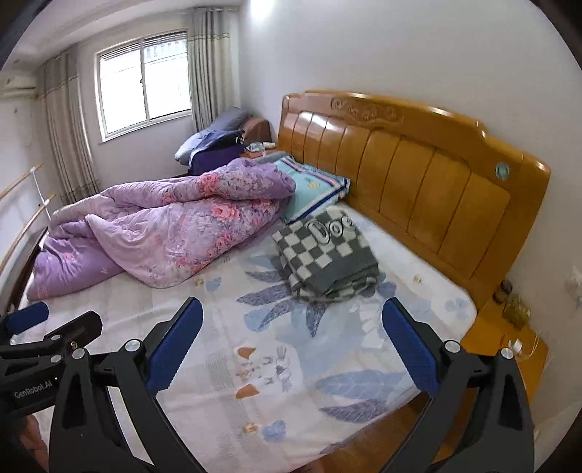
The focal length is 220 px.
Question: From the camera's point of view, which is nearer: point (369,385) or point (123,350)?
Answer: point (123,350)

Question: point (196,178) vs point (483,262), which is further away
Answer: point (196,178)

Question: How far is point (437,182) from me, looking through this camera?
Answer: 68.8 cm

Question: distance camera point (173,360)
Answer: 8.1 cm

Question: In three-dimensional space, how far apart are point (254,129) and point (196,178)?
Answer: 145.6 cm

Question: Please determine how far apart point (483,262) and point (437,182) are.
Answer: 33.9 cm

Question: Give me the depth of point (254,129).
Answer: 213.9 cm

